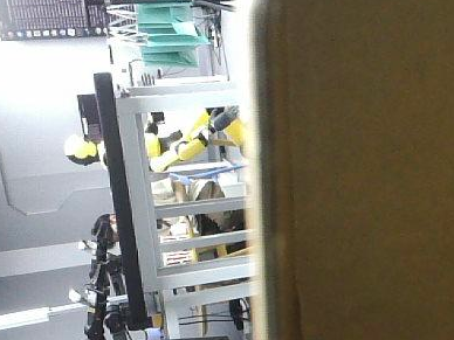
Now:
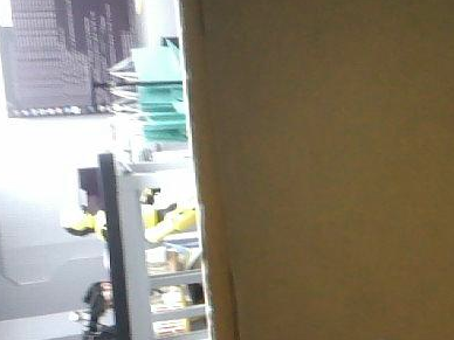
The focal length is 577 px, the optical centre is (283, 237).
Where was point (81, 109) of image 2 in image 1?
[76, 31]
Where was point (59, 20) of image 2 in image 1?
out of view
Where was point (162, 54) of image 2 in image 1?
out of view
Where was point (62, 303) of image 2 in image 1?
[71, 233]
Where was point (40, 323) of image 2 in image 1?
[49, 252]
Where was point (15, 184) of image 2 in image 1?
[15, 111]
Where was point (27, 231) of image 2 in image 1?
[30, 160]
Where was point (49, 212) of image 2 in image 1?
[51, 140]
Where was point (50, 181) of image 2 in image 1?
[51, 108]
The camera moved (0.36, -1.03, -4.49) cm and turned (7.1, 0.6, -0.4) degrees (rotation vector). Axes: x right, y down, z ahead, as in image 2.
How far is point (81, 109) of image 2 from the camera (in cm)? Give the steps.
Match in image 1: (76, 31)
Lens distortion: small
Corrected for the turn = (76, 31) rotated by (-7.1, -0.6, 0.4) degrees = (78, 107)
Shift in x = 78 - 81 = -3 px, too small to triangulate
Depth ≈ 472.2 cm
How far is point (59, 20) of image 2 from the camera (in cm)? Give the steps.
Match in image 1: out of view, so can't triangulate
Depth ≈ 444.0 cm
